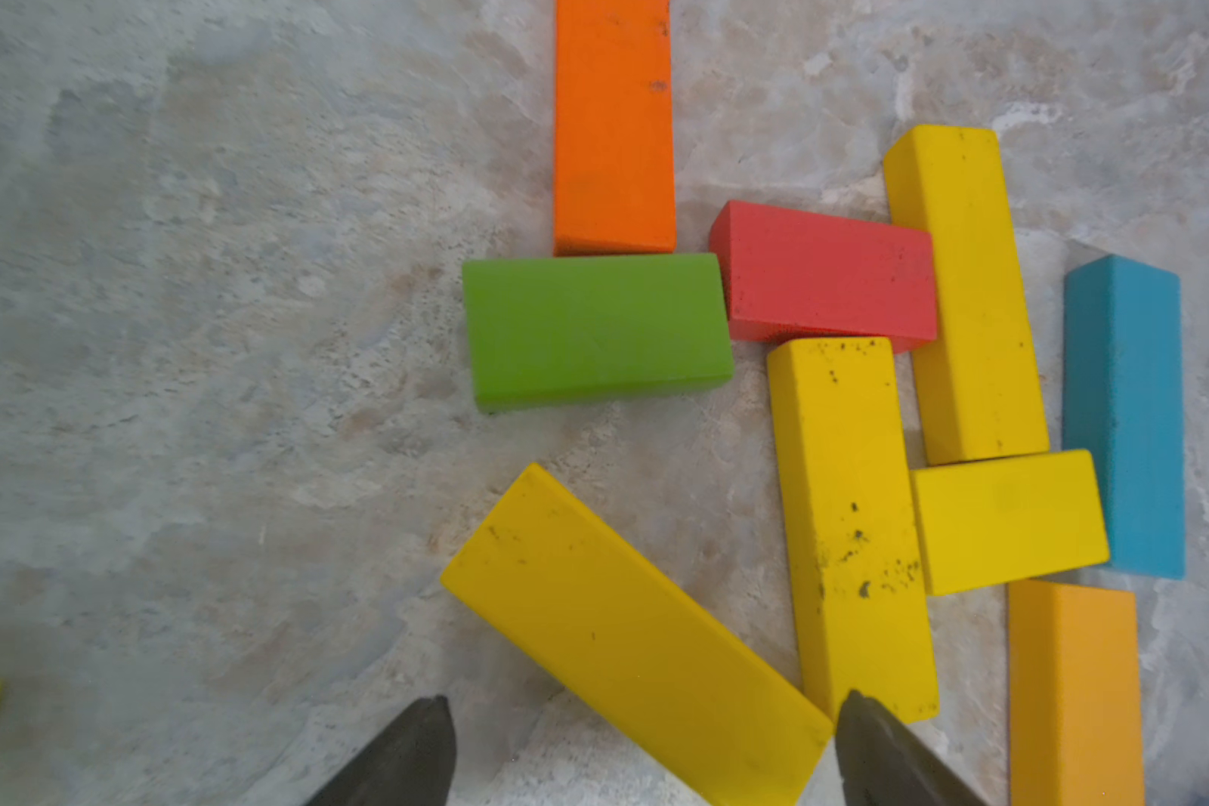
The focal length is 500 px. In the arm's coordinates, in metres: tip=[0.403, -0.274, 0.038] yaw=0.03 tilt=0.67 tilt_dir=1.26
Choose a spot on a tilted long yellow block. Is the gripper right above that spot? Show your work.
Tilted long yellow block: pixel (632, 652)
Where the gripper would land: (638, 699)
Error right in the image ~ -0.001 m
Error up in the image ~ 0.008 m
Image right, in the arm's axes = (cos(yaw), sin(yaw)) = (cos(0.03), sin(0.03)) = (1.000, 0.030)
Image up, in the arm's axes = (-sin(yaw), cos(yaw)) = (-0.030, 1.000)
Move = error right * image right + error up * image up = -0.001 * (1.000, 0.030) + 0.008 * (-0.030, 1.000) = (-0.001, 0.008) m
Target = tip + move = (0.403, -0.274) + (-0.001, 0.008) = (0.402, -0.266) m
Distance to move = sqrt((-0.001)**2 + 0.008**2) = 0.008 m
Lined up (within 0.02 m)? 0.008 < 0.02, so yes
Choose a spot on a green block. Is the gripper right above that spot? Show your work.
Green block: pixel (598, 328)
Where the gripper would land: (638, 699)
Error right in the image ~ -0.009 m
Error up in the image ~ 0.072 m
Image right, in the arm's axes = (cos(yaw), sin(yaw)) = (cos(0.03), sin(0.03)) = (1.000, 0.030)
Image up, in the arm's axes = (-sin(yaw), cos(yaw)) = (-0.030, 1.000)
Move = error right * image right + error up * image up = -0.009 * (1.000, 0.030) + 0.072 * (-0.030, 1.000) = (-0.011, 0.072) m
Target = tip + move = (0.403, -0.274) + (-0.011, 0.072) = (0.392, -0.202) m
Distance to move = sqrt((-0.011)**2 + 0.072**2) = 0.073 m
Lined up (within 0.02 m)? 0.073 >= 0.02, so no
